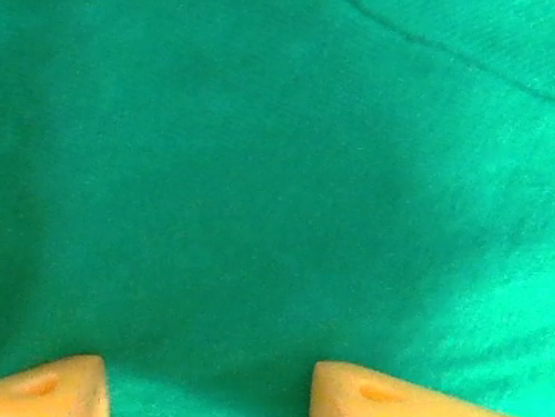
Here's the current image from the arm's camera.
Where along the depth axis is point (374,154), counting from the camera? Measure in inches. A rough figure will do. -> Roughly 3 inches from the viewpoint.
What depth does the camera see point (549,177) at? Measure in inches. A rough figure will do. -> Estimated at 4 inches.
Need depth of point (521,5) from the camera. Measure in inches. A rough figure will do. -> Somewhere near 3 inches.
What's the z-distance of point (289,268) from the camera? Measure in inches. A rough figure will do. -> It's 4 inches away.
